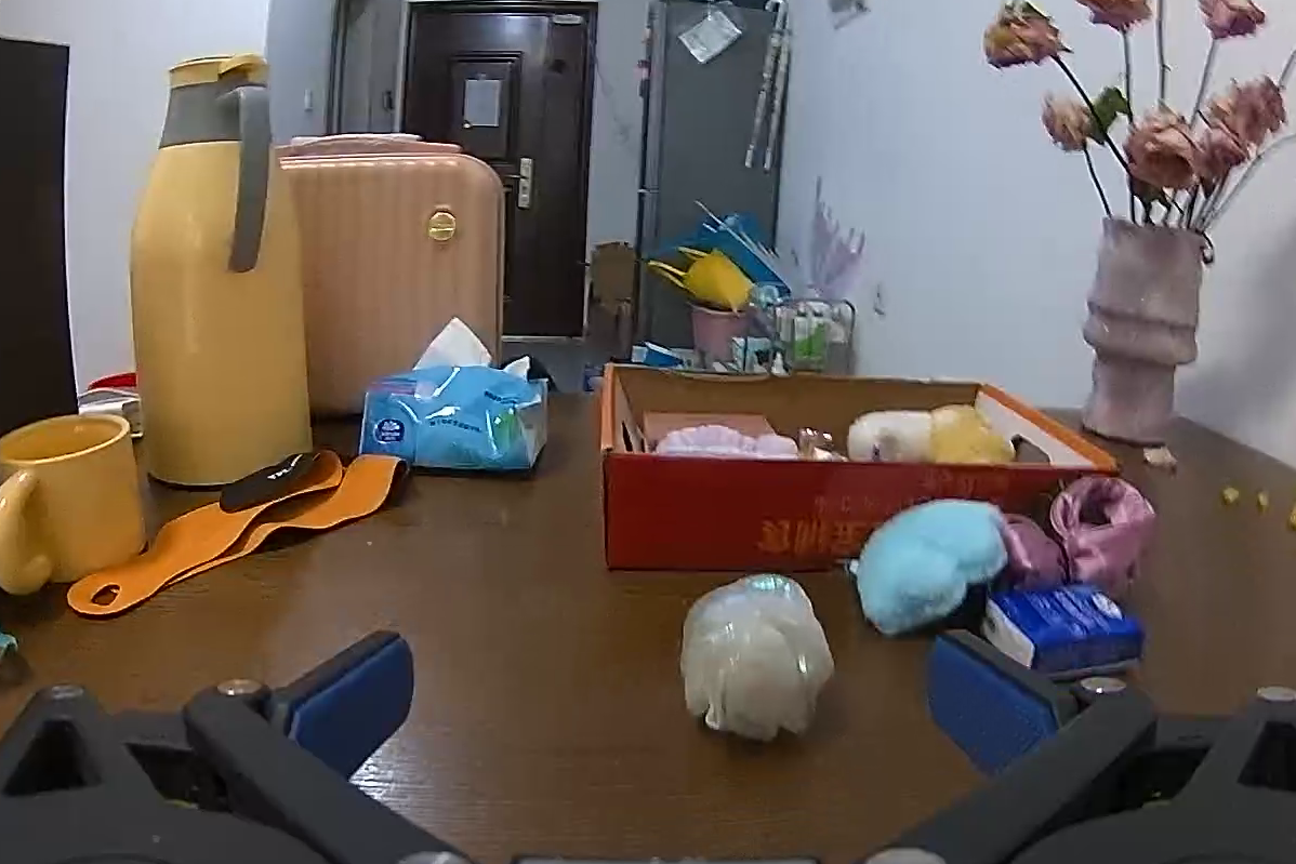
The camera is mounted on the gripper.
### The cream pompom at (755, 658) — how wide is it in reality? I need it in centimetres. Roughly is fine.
About 6 centimetres.

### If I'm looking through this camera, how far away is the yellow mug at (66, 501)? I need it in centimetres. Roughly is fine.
About 36 centimetres.

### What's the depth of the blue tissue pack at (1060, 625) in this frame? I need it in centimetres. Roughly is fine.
About 36 centimetres.

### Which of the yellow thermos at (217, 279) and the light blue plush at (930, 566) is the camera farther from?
The yellow thermos.

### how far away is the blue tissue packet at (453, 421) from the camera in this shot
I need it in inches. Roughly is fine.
About 23 inches.

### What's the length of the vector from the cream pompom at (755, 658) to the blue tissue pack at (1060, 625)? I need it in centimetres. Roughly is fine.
About 17 centimetres.

